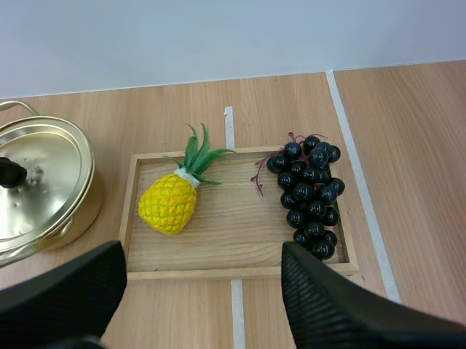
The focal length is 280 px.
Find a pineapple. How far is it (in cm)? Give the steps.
Location: (167, 203)
Endpoints: (155, 229), (209, 146)
Apparent size = √((209 − 155)² + (229 − 146)²) = 99 px
True size ≈ 11.0 cm
Depth = focal length × true size / apparent size = 280 × 11.0 / 99 = 31.1 cm
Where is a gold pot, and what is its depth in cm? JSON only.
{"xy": [52, 188], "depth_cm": 30.3}
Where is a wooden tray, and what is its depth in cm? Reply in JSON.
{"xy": [237, 230], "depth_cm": 33.2}
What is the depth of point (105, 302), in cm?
9.7
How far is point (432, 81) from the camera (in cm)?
42.5
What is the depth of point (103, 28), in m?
0.371
